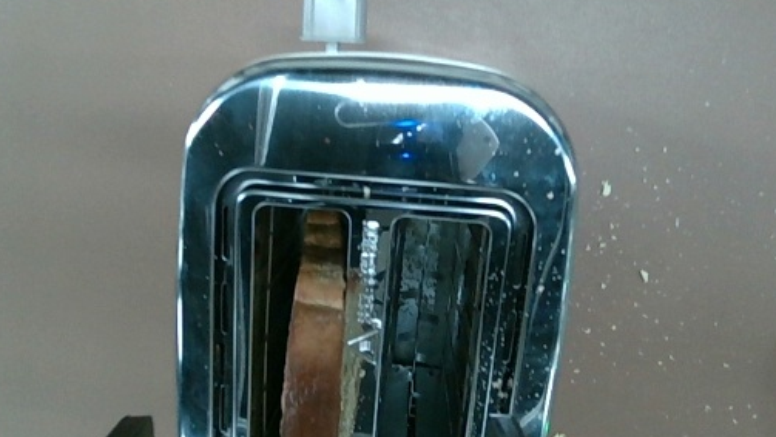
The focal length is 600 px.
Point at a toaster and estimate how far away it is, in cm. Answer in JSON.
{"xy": [378, 199], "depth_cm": 21.7}
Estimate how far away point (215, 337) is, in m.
0.233
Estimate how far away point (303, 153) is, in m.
0.214
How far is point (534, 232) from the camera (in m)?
0.215
